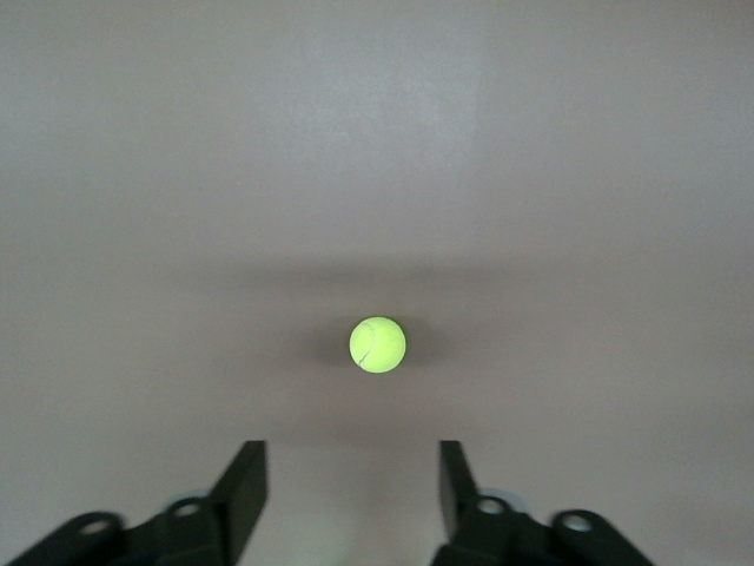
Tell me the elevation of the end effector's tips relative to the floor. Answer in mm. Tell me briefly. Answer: I'd estimate 400 mm.
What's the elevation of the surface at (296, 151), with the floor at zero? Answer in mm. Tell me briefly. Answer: It's 0 mm up.
